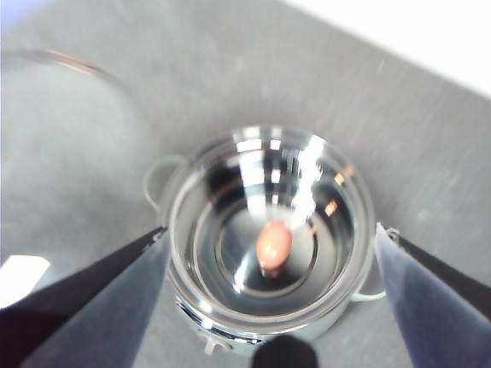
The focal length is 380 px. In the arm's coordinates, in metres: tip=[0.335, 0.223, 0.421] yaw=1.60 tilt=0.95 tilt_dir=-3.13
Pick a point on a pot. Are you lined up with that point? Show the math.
Pot: pixel (184, 213)
Where the gripper would land if lowered straight down: (268, 352)
Error right in the picture: about -0.100 m
Error up in the picture: about 0.140 m
Picture right, in the arm's axes = (cos(yaw), sin(yaw)) = (cos(1.60), sin(1.60)) = (-0.029, 1.000)
Picture up, in the arm's axes = (-sin(yaw), cos(yaw)) = (-1.000, -0.029)
Move = error right * picture right + error up * picture up = -0.100 * (-0.029, 1.000) + 0.140 * (-1.000, -0.029) = (-0.137, -0.104) m
New position = tip + move = (0.335, 0.223) + (-0.137, -0.104) = (0.198, 0.119) m
Distance to move = sqrt((-0.137)^2 + (-0.104)^2) = 0.172 m
Lined up (within 0.02 m)? 0.172 >= 0.02, so no
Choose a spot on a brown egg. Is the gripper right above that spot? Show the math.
Brown egg: pixel (274, 246)
Where the gripper would land if lowered straight down: (268, 352)
Error right in the picture: about 0.005 m
Error up in the picture: about 0.118 m
Picture right, in the arm's axes = (cos(yaw), sin(yaw)) = (cos(1.60), sin(1.60)) = (-0.029, 1.000)
Picture up, in the arm's axes = (-sin(yaw), cos(yaw)) = (-1.000, -0.029)
Move = error right * picture right + error up * picture up = 0.005 * (-0.029, 1.000) + 0.118 * (-1.000, -0.029) = (-0.118, 0.002) m
New position = tip + move = (0.335, 0.223) + (-0.118, 0.002) = (0.217, 0.225) m
Distance to move = sqrt((-0.118)^2 + 0.002^2) = 0.118 m
Lined up (within 0.02 m)? 0.118 >= 0.02, so no
